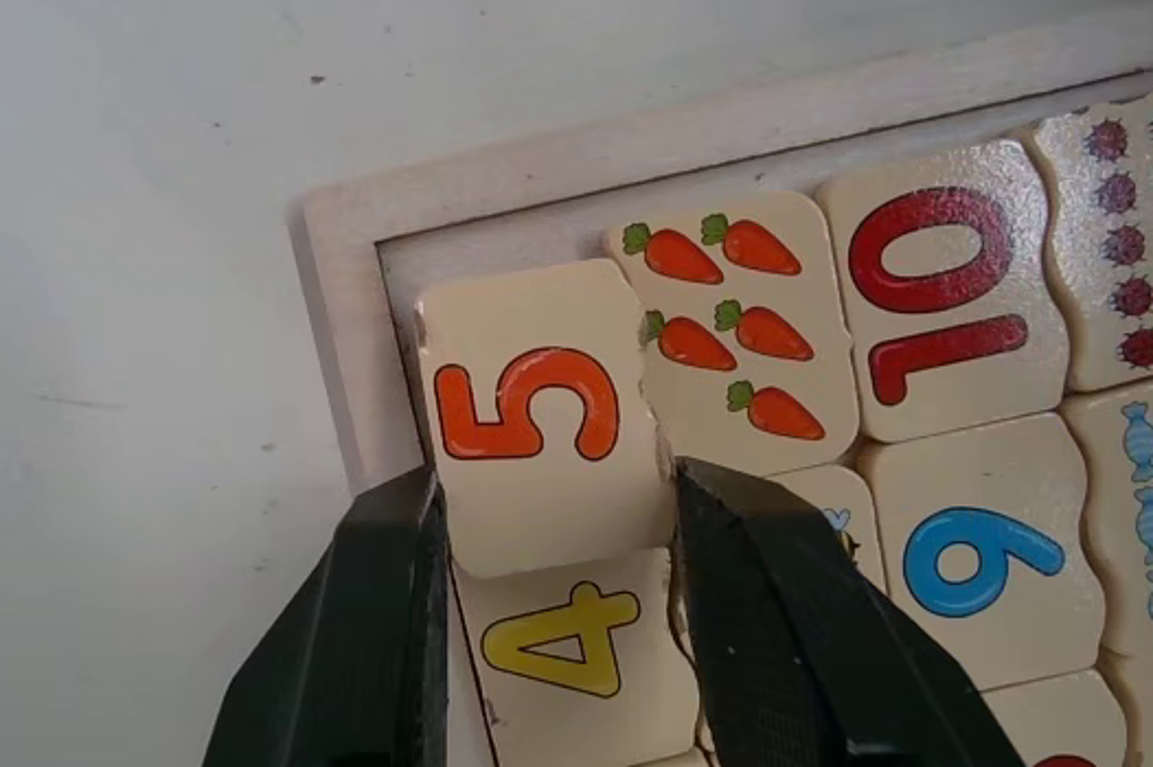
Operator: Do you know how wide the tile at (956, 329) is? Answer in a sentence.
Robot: I'd put it at 1.0in.
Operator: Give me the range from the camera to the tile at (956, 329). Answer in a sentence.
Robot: It's 4.4in away.
